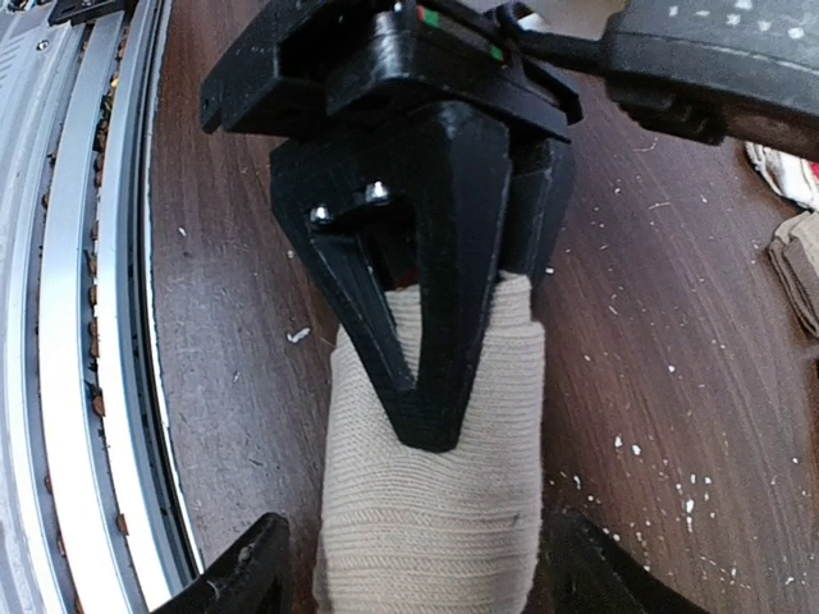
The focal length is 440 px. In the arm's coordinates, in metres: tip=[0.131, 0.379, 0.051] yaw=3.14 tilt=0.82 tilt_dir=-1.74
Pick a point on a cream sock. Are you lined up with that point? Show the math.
Cream sock: at (428, 531)
Spot straight below the gripper: (422, 536)
Error right in the picture ≈ 0.001 m
Error up in the picture ≈ 0.001 m
Picture right, in the arm's axes = (cos(yaw), sin(yaw)) = (cos(3.14), sin(3.14)) = (-1.000, 0.002)
Picture up, in the arm's axes = (-sin(yaw), cos(yaw)) = (-0.002, -1.000)
Move = error right × picture right + error up × picture up = 0.001 × (-1.000, 0.002) + 0.001 × (-0.002, -1.000) = (-0.001, -0.001) m
New position = tip + move = (0.131, 0.379) + (-0.001, -0.001) = (0.130, 0.378) m
Distance to move = √((-0.001)² + (-0.001)²) = 0.001 m
Lined up (within 0.02 m)? 0.001 < 0.02, so yes
